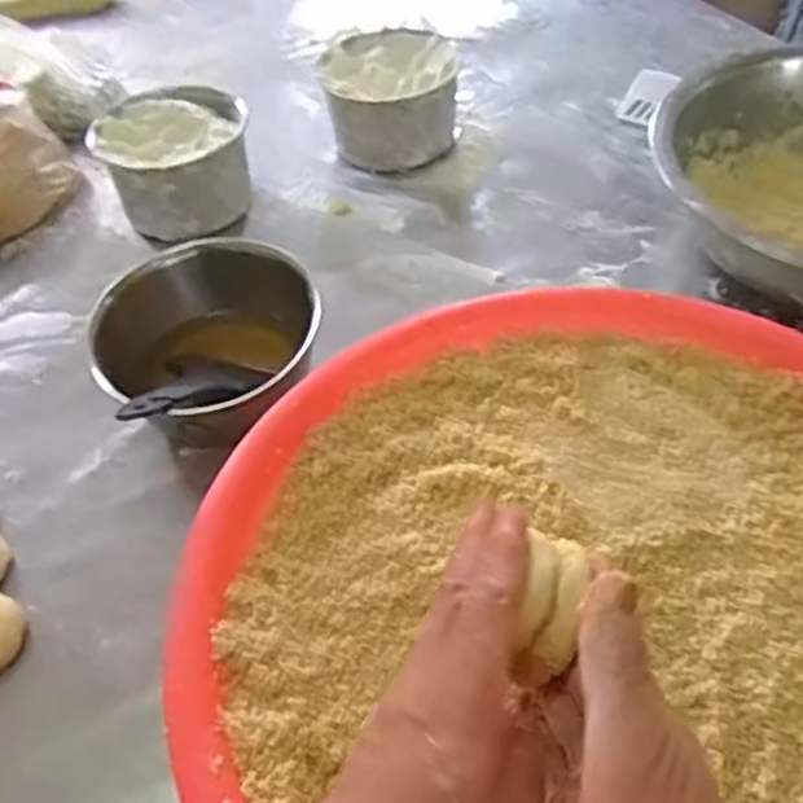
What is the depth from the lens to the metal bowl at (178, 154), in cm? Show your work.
Edges: (87, 148), (246, 148)
Physical span parallel to the image plane ≈ 15.9 cm
Span in pixels = 246 - 87 = 159 px
Focal length ≈ 840 px
Distance = focal length × physical span / span in pixels = 840 × 15.9 / 159 = 84.0 cm
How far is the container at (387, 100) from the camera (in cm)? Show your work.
Edges: (387, 28), (387, 173)
Physical span parallel to the image plane ≈ 15.2 cm
Span in pixels = 173 - 28 = 145 px
Distance = focal length × physical span / span in pixels = 840 × 15.2 / 145 = 88.1 cm
